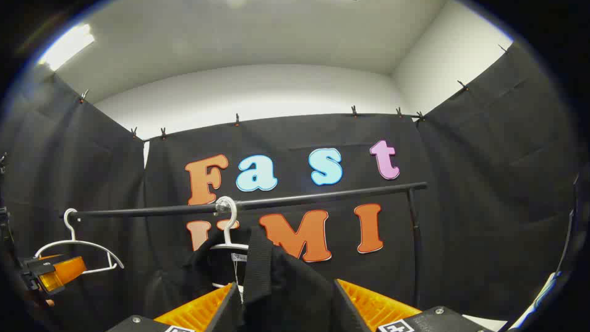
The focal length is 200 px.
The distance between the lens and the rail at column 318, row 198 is 0.39 m.
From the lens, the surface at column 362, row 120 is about 1.48 m away.
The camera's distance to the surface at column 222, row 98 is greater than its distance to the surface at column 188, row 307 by 2.10 m.
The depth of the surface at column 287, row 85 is 2.49 m.
